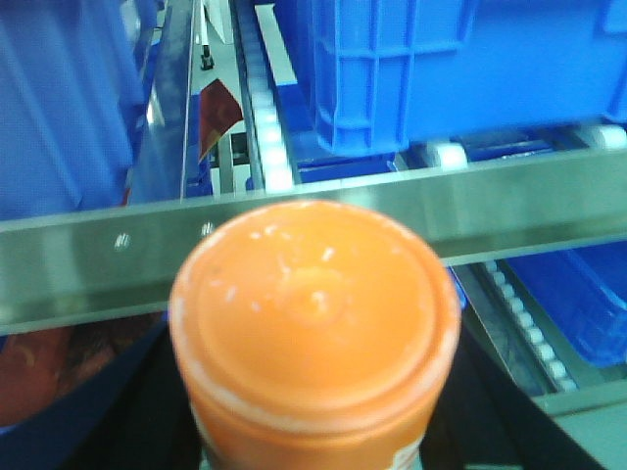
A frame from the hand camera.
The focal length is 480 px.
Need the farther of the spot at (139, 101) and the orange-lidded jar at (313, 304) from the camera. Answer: the spot at (139, 101)
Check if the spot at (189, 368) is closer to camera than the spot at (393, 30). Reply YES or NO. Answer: YES
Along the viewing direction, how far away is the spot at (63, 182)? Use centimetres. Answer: ~31.8 cm
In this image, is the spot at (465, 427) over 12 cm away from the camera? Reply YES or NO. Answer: NO
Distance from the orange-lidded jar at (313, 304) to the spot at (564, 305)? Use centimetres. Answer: ~90.4 cm
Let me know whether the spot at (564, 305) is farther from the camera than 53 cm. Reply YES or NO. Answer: YES
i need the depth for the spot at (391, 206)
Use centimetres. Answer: ~34.5 cm
